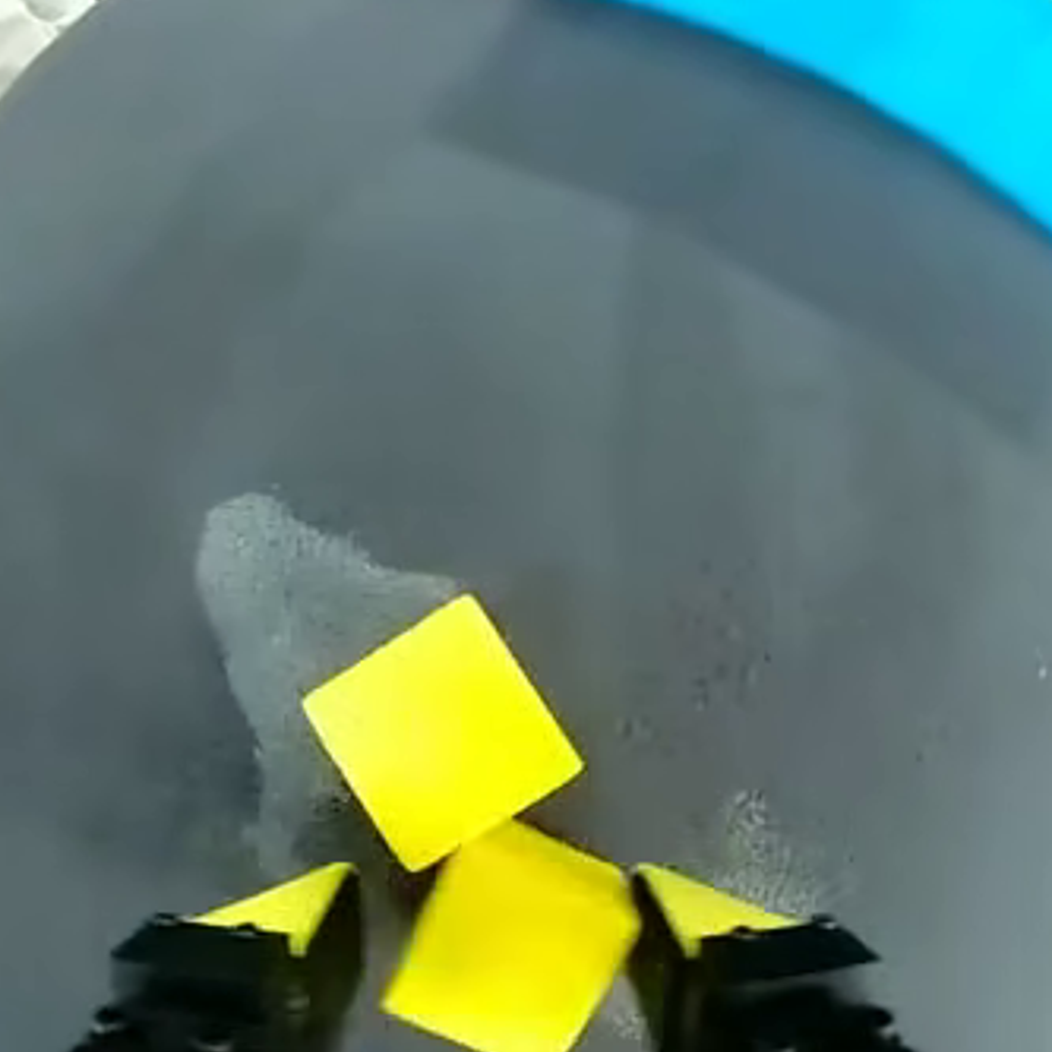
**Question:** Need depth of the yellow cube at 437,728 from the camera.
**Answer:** 0.093 meters.

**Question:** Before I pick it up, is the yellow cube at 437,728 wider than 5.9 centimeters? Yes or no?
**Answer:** No.

